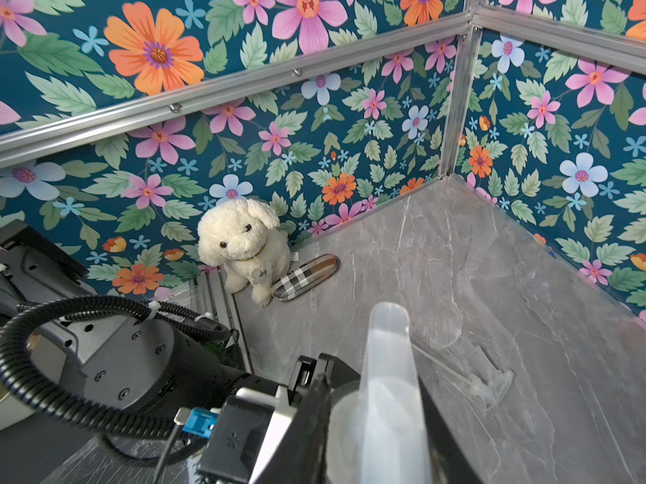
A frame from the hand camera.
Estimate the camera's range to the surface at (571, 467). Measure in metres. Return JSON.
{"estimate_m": 0.375}
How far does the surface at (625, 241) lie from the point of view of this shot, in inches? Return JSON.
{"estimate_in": 17.6}
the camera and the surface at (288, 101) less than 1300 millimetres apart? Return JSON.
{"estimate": true}
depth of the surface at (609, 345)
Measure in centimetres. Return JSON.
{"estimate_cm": 45.3}
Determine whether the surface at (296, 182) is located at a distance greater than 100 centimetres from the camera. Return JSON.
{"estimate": false}
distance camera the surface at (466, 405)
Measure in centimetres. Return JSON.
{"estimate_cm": 45.4}
